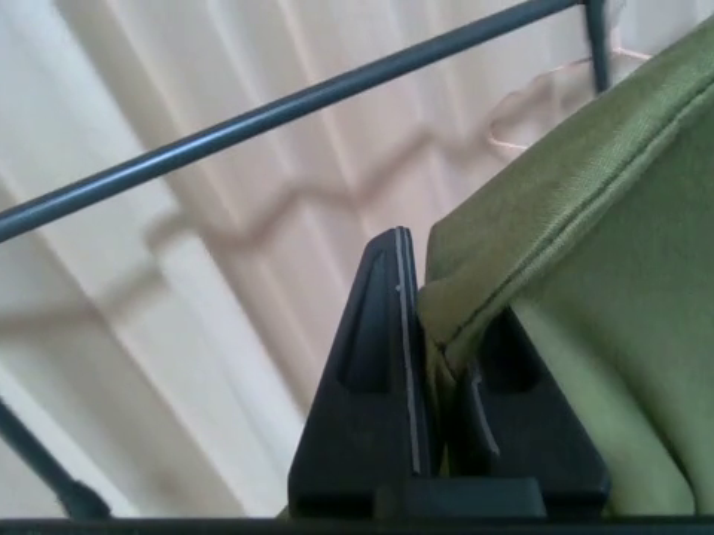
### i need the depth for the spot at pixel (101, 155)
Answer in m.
0.532 meters

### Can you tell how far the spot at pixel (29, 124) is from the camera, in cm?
52.7 centimeters

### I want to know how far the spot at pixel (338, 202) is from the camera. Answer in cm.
69.2 centimeters

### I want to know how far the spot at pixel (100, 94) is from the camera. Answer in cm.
50.0 centimeters

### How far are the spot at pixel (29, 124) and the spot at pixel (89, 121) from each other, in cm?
7.3 centimeters

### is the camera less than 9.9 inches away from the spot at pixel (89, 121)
no

